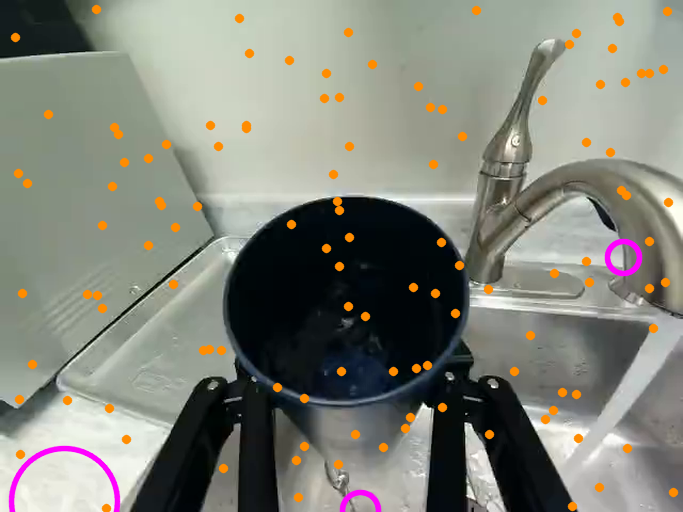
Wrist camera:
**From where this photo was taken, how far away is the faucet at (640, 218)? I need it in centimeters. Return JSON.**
{"answer_cm": 12.5}

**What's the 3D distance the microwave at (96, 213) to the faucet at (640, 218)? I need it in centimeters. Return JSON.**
{"answer_cm": 50.0}

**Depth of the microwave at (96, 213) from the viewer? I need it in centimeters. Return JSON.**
{"answer_cm": 31.0}

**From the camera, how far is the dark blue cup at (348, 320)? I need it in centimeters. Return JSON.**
{"answer_cm": 16.8}

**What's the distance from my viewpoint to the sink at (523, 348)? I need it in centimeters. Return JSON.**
{"answer_cm": 35.5}

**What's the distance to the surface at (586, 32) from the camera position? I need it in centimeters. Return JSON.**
{"answer_cm": 27.0}

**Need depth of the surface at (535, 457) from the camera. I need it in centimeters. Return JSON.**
{"answer_cm": 8.8}

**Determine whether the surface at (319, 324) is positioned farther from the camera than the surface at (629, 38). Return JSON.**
{"answer": false}

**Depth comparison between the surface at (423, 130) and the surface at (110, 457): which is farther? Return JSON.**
{"answer": "surface at (423, 130)"}

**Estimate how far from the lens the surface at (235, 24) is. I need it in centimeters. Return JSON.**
{"answer_cm": 34.0}

